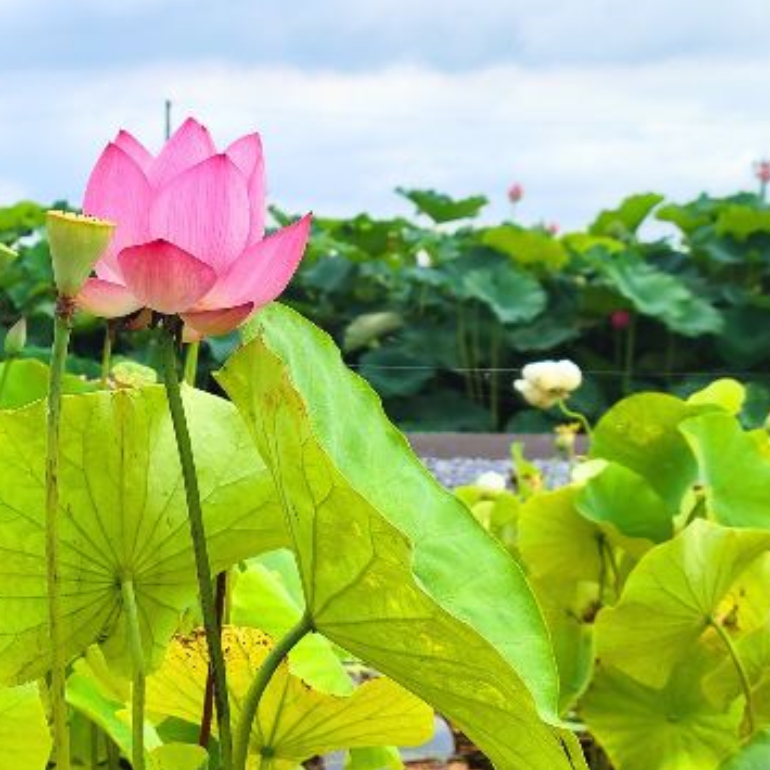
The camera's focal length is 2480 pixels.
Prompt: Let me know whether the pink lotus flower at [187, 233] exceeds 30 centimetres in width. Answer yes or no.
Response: No

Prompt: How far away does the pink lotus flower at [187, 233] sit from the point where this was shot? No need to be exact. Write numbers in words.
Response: Two hundred eight centimetres

